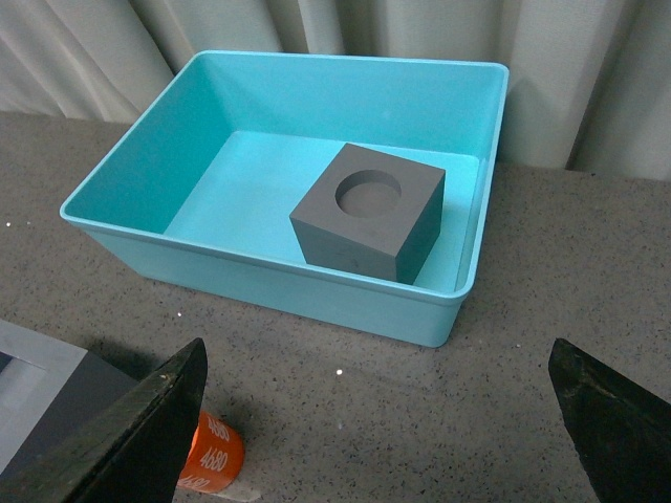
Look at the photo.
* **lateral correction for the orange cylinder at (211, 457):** left
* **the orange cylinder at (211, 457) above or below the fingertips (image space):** below
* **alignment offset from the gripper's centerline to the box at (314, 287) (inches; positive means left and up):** 0.9, -3.7
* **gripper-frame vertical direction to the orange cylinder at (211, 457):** down
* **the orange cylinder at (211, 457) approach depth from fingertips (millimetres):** 80
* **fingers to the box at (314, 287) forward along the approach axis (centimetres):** 16.5
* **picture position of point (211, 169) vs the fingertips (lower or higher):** higher
